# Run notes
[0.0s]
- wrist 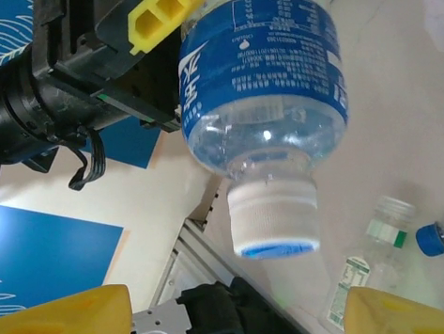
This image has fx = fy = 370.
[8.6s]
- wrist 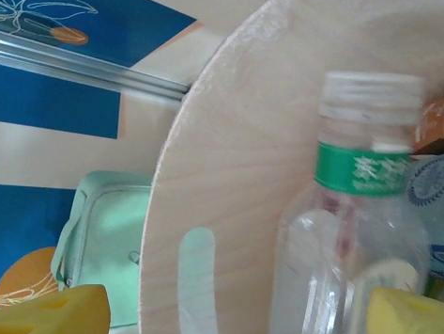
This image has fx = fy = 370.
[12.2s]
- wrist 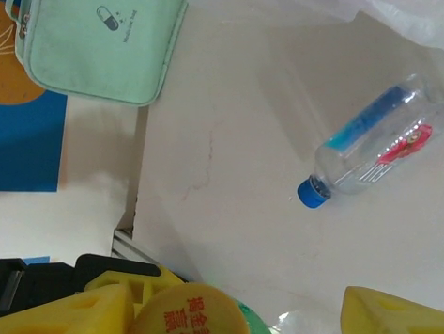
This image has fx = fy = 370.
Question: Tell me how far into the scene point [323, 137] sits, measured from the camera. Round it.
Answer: 16 inches

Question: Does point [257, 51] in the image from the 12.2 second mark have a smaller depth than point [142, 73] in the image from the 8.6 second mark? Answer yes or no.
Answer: yes

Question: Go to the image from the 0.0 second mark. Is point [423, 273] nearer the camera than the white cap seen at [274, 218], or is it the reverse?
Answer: the white cap seen at [274, 218]

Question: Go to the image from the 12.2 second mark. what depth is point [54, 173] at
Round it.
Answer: 27 inches

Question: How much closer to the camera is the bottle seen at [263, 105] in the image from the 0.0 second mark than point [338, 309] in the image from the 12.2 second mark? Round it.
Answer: 10 inches

